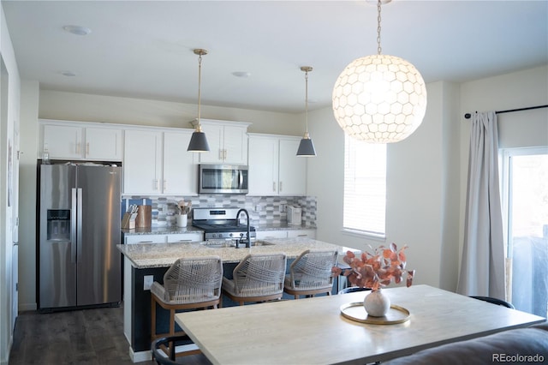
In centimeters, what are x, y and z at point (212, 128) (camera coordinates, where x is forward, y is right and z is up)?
(629, -86, 76)

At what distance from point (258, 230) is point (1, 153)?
3.64 meters

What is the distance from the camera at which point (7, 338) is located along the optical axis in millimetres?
3584

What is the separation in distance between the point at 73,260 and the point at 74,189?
32.0 inches

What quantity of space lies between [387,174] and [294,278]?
222 centimetres

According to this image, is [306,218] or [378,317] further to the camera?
[306,218]

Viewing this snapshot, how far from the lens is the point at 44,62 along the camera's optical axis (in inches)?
170

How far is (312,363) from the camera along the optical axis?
179 cm

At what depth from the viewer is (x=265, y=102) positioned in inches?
247

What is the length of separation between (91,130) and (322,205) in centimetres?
332

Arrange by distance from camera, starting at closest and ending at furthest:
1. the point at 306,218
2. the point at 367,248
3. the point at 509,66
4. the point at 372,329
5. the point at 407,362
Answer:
1. the point at 407,362
2. the point at 372,329
3. the point at 509,66
4. the point at 367,248
5. the point at 306,218

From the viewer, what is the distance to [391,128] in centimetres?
206

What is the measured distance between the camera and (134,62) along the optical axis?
13.9 ft

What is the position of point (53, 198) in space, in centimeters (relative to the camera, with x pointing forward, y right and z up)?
(511, -251, -18)

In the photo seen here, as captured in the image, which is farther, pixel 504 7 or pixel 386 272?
pixel 504 7

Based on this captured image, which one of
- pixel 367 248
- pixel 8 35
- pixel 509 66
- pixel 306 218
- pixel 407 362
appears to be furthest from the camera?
pixel 306 218

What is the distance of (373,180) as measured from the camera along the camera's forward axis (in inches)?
224

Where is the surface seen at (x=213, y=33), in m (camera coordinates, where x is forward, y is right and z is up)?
(3.40, -0.46, 1.13)

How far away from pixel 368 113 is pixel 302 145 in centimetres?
253

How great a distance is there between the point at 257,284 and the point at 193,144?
1.40 metres

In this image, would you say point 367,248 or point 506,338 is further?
point 367,248

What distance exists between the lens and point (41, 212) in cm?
506

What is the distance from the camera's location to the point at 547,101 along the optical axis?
4.01 meters
